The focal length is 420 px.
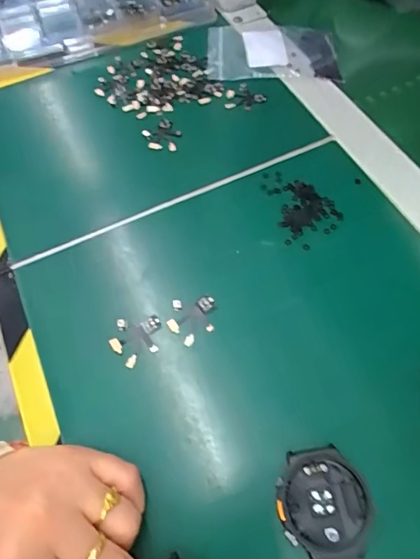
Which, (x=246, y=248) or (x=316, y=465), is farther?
(x=246, y=248)

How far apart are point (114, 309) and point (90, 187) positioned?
165 mm

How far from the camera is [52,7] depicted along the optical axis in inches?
19.14

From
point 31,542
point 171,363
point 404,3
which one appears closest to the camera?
point 31,542

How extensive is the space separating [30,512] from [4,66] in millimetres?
421

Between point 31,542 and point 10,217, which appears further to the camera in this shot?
point 10,217

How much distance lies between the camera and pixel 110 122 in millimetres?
402

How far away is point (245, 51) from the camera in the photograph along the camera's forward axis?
1.403 feet

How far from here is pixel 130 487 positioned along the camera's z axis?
8.52 inches

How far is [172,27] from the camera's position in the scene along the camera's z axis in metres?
0.463

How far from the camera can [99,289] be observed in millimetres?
300

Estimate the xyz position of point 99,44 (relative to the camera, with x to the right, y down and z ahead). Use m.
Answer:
(-0.117, -0.249, 0.442)

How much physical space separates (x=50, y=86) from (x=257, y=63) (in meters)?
0.213

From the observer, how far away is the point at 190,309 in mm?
288

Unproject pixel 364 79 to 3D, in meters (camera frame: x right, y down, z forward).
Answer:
(0.197, -0.256, 0.533)

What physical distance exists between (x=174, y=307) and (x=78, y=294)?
0.233 feet

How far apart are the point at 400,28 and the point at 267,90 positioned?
27.2 cm

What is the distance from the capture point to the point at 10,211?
0.405 metres

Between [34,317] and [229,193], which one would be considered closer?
[34,317]

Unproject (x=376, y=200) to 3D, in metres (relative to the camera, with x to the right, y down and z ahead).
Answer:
(0.134, -0.063, 0.335)

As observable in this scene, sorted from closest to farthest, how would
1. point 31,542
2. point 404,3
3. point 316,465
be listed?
1. point 31,542
2. point 316,465
3. point 404,3

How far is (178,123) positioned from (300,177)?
0.124m

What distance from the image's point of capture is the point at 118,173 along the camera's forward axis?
397 millimetres
